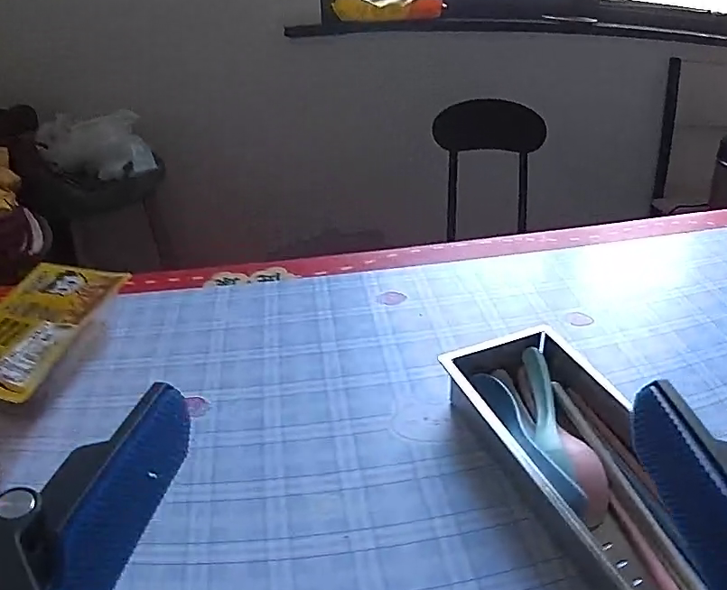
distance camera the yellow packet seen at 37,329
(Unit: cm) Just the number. 44.2
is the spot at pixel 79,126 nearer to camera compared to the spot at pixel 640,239 No.
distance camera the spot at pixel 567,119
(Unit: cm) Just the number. 132.9
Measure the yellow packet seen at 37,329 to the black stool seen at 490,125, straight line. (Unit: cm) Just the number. 96.8
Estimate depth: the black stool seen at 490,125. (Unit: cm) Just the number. 112.1
